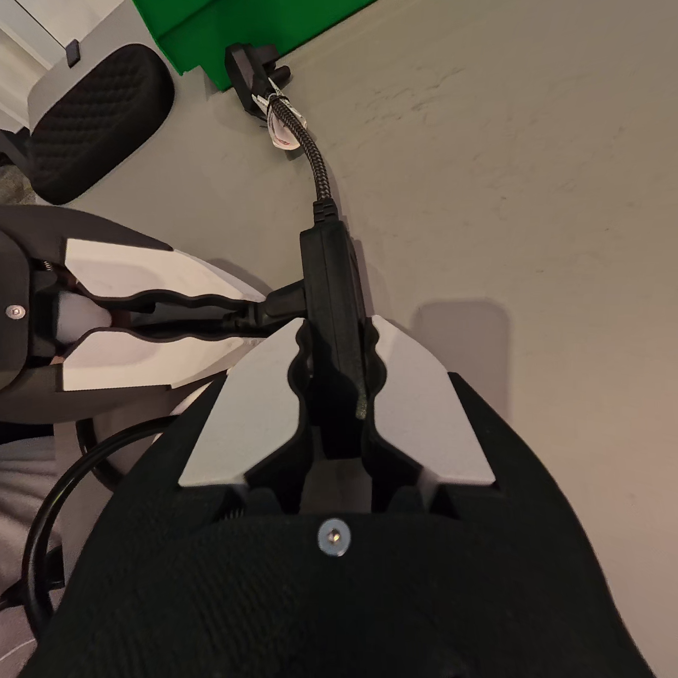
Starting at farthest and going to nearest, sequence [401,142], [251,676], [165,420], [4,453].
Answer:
1. [4,453]
2. [401,142]
3. [165,420]
4. [251,676]

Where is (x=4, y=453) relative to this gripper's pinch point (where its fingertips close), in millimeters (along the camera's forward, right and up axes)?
(120, -312, -114)

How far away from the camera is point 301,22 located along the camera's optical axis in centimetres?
22.3

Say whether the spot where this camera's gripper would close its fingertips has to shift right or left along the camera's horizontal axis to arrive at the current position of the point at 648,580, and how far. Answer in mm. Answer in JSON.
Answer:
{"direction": "right", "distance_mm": 120}

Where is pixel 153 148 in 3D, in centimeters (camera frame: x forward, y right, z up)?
(27.4, -17.9, 18.3)

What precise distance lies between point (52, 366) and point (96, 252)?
2.09 inches

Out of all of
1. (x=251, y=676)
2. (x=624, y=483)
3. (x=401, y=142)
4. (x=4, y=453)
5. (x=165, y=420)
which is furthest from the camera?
(x=4, y=453)

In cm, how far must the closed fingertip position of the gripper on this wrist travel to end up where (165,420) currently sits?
11.3

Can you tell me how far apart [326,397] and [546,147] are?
0.182 m

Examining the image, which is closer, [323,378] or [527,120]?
[323,378]

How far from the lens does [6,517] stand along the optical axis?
223mm

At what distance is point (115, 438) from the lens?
0.154m

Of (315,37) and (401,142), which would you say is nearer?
(401,142)

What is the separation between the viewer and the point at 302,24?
225 millimetres

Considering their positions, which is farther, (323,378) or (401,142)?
(401,142)

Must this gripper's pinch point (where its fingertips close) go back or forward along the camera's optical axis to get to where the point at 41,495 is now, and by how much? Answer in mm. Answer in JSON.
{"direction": "forward", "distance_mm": 88}

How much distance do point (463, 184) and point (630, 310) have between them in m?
0.106

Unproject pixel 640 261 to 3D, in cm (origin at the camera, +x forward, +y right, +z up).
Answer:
(13.3, 14.1, 3.6)

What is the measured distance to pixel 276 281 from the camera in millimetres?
195

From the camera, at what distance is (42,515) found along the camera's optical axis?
0.488 ft

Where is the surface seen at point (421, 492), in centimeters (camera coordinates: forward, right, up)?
(6.4, 1.9, -3.5)

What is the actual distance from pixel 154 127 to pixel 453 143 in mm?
282

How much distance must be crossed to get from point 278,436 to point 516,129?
0.693ft

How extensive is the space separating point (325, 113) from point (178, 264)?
167mm

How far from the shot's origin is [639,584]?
0.110 metres

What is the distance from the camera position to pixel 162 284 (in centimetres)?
13.9

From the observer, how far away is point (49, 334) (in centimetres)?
13.0
